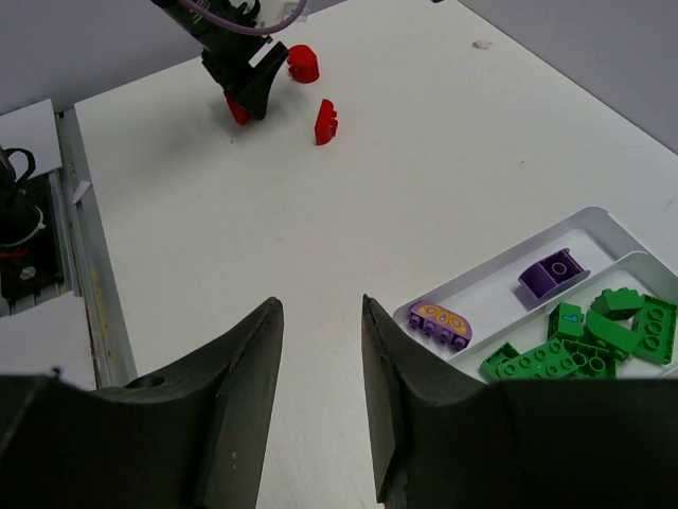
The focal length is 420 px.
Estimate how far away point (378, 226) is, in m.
0.51
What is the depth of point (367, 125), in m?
0.61
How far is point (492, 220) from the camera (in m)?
0.50
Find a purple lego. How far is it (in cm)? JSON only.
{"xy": [556, 273], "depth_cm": 40.6}
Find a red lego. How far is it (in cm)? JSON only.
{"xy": [325, 124], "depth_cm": 57.4}
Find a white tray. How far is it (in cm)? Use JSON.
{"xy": [488, 296], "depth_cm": 44.6}
